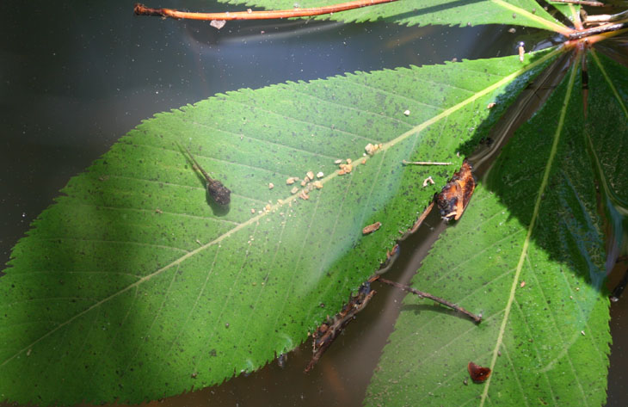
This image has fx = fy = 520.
Query: Estimate the distance from the camera to the submerged stick near column 432, row 298. Measure in mm. Answer in a sentence.
Result: The distance between the lens and the submerged stick near column 432, row 298 is 146 mm.
Query: How far is it from the submerged stick near column 432, row 298 over to the tadpole near column 212, row 184, in mm? Answer in a sentence.
Result: The tadpole near column 212, row 184 lies at a distance from the submerged stick near column 432, row 298 of about 68 mm.
Query: the depth at the tadpole, in mm? Answer in a sentence.
Result: From where the picture was taken, the tadpole is about 133 mm away.
Query: does point column 77, row 347 exceed 300 mm in distance from the camera
(Y/N)
Result: N
Query: For this image, determine the depth of point column 530, row 326. Measure in mm. Answer in a sentence.
Result: From where the picture was taken, point column 530, row 326 is about 139 mm away.
Query: Estimate the distance that separates point column 77, row 347 and point column 269, row 209. Measure in mm. Answer in a sentence.
Result: The direct distance between point column 77, row 347 and point column 269, row 209 works out to 60 mm.
Query: Give me the range from the camera to point column 393, row 139. Measure in mm. Answer in a sentence.
Result: From where the picture was taken, point column 393, row 139 is about 138 mm away.
